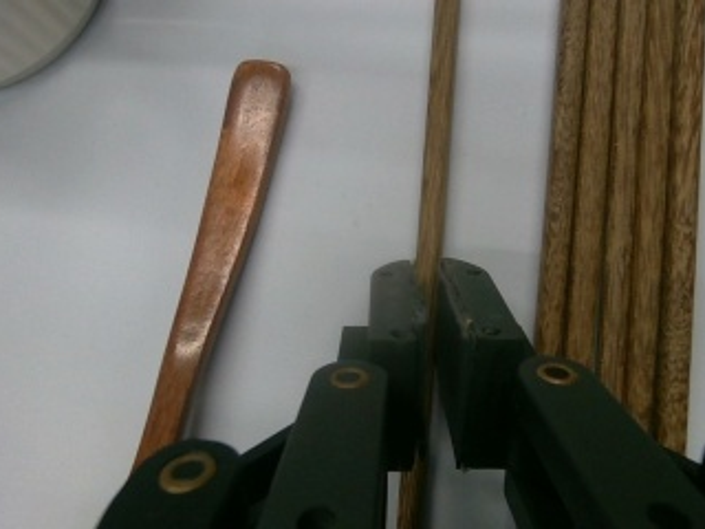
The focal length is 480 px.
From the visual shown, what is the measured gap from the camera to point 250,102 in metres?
0.13

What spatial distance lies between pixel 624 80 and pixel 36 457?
17.1cm

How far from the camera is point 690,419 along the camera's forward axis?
9.5 cm

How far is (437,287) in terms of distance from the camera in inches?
3.64

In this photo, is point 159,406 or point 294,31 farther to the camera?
point 294,31

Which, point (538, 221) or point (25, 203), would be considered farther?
point (25, 203)

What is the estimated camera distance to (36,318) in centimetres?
13.3

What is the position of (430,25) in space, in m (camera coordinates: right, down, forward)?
(0.022, -0.065, 0.129)

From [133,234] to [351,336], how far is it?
79 mm

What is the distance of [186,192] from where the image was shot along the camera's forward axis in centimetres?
13.3

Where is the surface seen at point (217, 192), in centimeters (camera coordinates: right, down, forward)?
(-3.4, -1.8, 12.3)

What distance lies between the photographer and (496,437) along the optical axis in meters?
0.07

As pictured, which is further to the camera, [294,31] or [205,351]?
[294,31]

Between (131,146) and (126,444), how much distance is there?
0.08m

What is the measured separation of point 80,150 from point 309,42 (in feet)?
0.24

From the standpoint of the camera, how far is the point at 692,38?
108mm

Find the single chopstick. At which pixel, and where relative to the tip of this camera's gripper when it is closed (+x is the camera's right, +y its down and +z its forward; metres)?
(439, 144), offset (0.006, -0.039, 0.008)

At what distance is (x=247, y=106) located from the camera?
12.6cm
